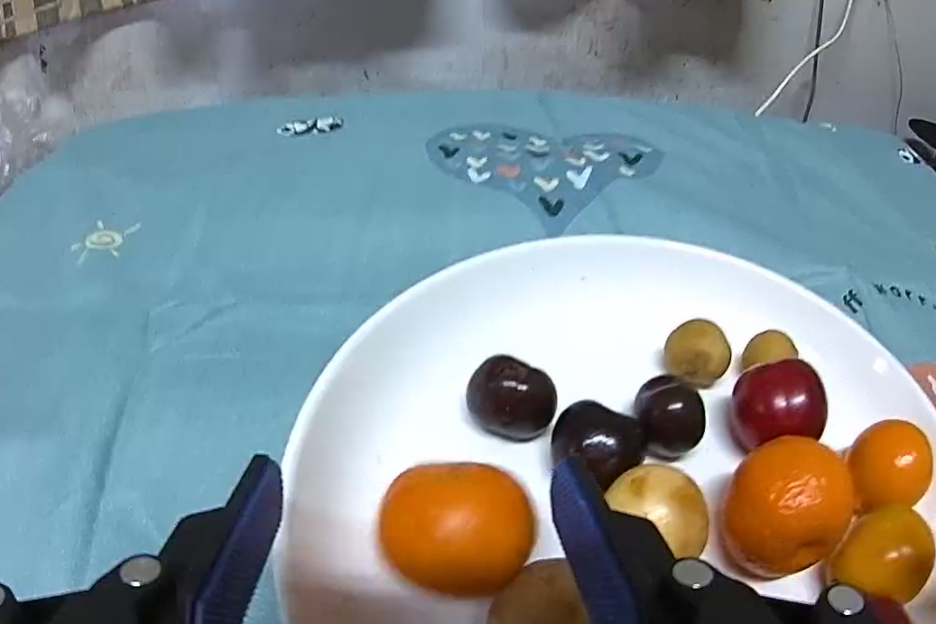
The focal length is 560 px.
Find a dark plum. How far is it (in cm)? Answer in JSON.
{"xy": [512, 402], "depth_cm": 18.2}
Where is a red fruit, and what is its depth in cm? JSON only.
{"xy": [777, 397], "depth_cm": 16.0}
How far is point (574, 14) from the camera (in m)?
0.798
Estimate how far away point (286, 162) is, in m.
0.372
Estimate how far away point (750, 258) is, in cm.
26.5
